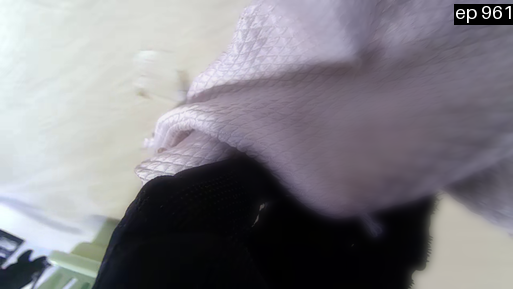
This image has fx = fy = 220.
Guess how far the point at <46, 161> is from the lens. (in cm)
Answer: Estimated at 21.2 centimeters.
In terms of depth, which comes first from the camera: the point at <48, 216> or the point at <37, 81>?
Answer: Going with the point at <37, 81>.
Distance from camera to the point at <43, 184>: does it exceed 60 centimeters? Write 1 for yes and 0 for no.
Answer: 0
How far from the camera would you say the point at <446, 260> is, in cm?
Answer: Maybe 15.9 centimeters.
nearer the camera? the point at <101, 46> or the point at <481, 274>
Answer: The closer one is the point at <101, 46>.
